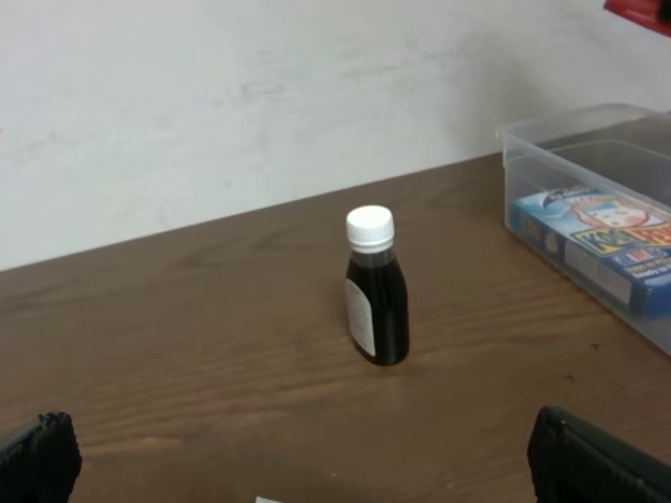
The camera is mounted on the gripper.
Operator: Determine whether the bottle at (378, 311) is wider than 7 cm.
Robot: nope
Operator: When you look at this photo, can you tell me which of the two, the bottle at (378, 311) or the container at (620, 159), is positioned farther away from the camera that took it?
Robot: the container
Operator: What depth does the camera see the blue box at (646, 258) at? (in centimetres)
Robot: 31.6 cm
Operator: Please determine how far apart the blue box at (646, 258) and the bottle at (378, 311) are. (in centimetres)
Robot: 18.2 cm
